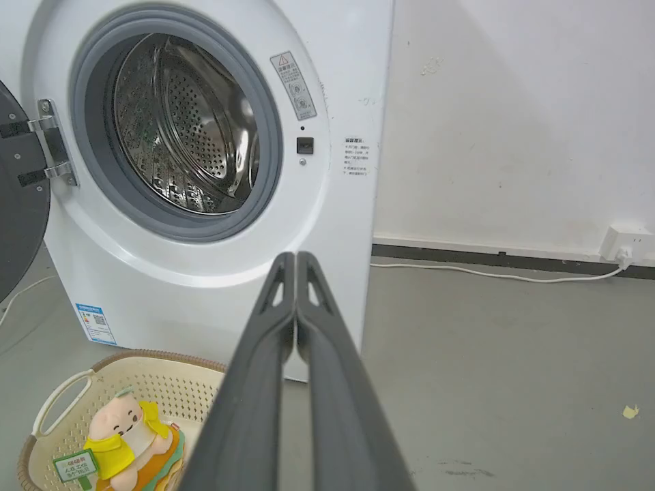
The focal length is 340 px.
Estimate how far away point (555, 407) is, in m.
0.600
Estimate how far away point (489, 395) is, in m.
0.631
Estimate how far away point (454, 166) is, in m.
0.887
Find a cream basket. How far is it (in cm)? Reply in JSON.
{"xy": [172, 379], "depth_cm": 57.6}
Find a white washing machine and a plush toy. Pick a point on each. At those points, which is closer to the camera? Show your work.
White washing machine: pixel (175, 128), depth ~ 77.6 cm
Plush toy: pixel (136, 445), depth ~ 46.2 cm
Depths: 46.2 < 77.6
Closer to the camera: plush toy
